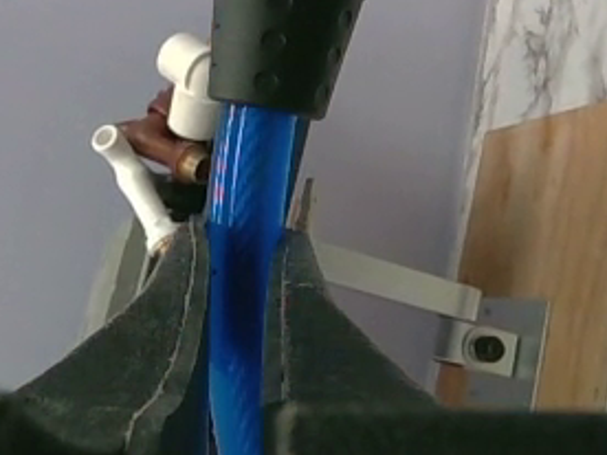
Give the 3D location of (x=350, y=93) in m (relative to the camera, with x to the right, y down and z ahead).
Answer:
(0.050, -0.143, 0.909)

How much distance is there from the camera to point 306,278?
12.0 centimetres

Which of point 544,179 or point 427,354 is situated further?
point 427,354

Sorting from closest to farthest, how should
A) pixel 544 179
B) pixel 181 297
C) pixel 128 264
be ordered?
pixel 181 297 < pixel 128 264 < pixel 544 179

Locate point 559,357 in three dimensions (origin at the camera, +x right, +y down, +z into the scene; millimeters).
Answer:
(202, 101, 694)

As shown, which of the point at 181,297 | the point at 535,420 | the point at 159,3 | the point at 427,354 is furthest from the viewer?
the point at 427,354

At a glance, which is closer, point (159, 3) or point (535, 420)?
point (535, 420)

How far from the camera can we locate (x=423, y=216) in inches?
36.17

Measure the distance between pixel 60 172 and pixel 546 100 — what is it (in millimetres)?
460

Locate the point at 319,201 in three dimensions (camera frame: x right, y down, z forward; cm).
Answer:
(1.6, -2.8, 88.1)

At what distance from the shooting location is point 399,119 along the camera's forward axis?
3.038 feet

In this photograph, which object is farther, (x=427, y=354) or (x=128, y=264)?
(x=427, y=354)

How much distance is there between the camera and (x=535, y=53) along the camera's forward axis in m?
0.858

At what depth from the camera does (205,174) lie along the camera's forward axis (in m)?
0.558

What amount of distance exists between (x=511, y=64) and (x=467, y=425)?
2.963ft

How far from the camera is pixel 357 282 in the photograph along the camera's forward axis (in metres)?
0.697

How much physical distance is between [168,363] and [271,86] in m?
0.053

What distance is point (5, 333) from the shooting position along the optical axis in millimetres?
745

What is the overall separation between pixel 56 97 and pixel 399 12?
391mm

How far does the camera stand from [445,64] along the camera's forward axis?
0.958 meters

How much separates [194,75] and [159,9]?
305mm

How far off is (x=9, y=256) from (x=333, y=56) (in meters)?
0.676

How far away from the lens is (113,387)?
8.3 cm
